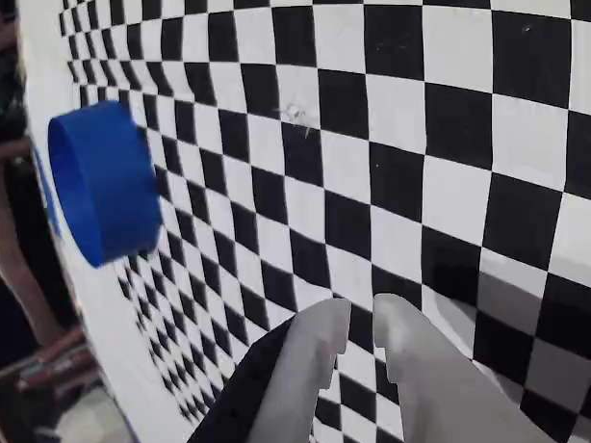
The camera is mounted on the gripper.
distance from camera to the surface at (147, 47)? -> 231 millimetres
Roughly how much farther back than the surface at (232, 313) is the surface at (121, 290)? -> 161 millimetres
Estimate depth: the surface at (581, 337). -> 114 millimetres
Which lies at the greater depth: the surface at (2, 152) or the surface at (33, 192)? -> the surface at (33, 192)
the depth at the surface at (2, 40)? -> 520 millimetres
